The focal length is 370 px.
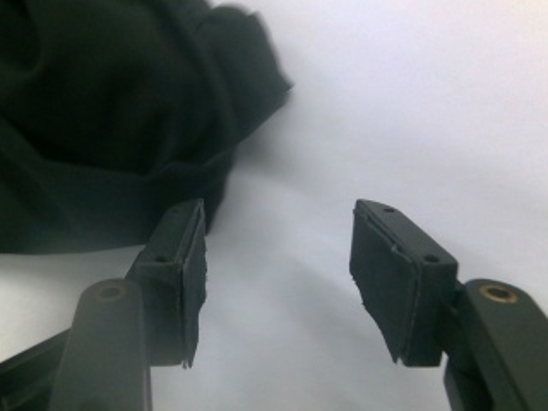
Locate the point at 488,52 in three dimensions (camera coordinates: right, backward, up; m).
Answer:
(0.114, -0.205, 0.081)

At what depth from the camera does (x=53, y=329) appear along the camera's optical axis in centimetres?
12.7

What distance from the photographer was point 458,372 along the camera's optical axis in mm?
67

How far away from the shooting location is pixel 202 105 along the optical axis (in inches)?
5.14

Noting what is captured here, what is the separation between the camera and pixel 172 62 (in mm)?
115

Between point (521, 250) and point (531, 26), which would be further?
point (531, 26)

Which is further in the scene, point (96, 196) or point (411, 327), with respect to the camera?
point (96, 196)

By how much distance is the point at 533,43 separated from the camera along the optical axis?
20.8 centimetres

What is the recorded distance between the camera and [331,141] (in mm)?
173

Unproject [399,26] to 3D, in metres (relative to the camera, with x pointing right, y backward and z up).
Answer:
(0.072, -0.218, 0.103)

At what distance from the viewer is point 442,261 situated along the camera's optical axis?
7.2 cm

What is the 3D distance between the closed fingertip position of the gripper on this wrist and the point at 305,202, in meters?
0.046

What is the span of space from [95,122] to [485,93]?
7.04 inches

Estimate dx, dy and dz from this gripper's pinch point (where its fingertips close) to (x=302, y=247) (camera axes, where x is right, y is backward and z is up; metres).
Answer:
(0.010, -0.033, -0.010)

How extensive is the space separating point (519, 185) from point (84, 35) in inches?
6.63

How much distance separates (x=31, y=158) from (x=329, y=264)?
0.106 metres

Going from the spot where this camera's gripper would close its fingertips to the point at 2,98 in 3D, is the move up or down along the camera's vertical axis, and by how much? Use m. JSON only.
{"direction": "up", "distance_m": 0.035}

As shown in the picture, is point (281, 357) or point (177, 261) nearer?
point (177, 261)

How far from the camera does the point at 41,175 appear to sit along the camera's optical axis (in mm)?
106

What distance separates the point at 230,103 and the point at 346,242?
0.231ft

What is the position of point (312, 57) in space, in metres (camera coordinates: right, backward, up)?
(0.021, -0.205, 0.081)

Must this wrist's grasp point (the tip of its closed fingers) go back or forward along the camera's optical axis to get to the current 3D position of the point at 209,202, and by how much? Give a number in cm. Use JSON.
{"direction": "forward", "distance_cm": 3.8}

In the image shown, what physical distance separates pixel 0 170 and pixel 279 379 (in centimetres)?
11.3

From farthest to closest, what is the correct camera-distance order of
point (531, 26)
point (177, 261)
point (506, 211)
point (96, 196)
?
point (531, 26) → point (506, 211) → point (96, 196) → point (177, 261)

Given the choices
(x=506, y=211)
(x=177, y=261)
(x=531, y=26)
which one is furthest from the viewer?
(x=531, y=26)

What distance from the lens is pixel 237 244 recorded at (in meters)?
0.146

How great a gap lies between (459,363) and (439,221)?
9.3 centimetres
